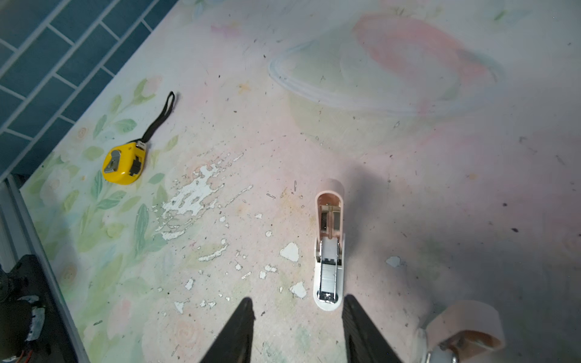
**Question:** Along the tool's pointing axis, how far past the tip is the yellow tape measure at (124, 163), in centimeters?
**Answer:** 21.8 centimetres

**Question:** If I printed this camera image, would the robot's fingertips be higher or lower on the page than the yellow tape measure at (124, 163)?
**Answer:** lower

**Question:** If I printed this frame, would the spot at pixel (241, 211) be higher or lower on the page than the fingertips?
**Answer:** higher

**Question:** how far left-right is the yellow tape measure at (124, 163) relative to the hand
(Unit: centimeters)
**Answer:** 24.1 centimetres left

